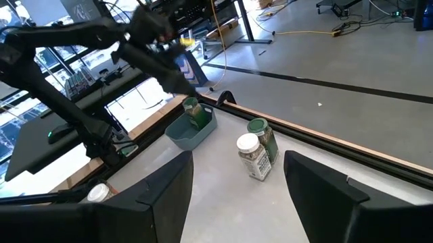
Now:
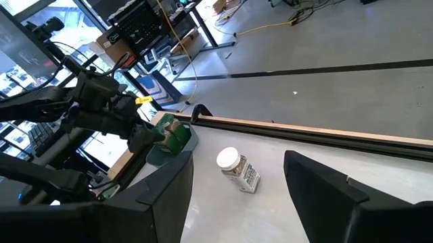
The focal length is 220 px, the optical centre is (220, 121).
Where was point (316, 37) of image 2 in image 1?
[356, 54]
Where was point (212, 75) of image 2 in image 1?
[240, 68]
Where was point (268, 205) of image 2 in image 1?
[272, 195]
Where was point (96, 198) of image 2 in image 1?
[115, 152]
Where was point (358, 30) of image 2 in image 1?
[403, 56]
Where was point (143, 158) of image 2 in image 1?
[162, 129]
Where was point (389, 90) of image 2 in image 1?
[418, 124]
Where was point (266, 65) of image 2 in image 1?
[297, 70]
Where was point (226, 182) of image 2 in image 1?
[240, 165]
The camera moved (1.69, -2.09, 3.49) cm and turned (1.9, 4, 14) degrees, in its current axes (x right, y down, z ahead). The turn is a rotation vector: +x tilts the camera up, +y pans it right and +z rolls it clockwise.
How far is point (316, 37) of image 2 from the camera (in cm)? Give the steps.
Same point in image 1: (356, 54)
Lens distortion: small
Corrected for the turn = (356, 54) rotated by (-1.9, -4, -14) degrees = (316, 37)
Parallax in x = 316 - 316 = 0 px, too small to triangulate
Depth by eye ≈ 239.1 cm
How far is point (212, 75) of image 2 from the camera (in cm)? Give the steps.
Same point in image 1: (240, 68)
Lens distortion: small
Corrected for the turn = (240, 68) rotated by (-1.9, -4, -14) degrees = (212, 74)
Parallax in y = 74 - 75 = -1 px, too small to triangulate
Depth by eye ≈ 302.8 cm
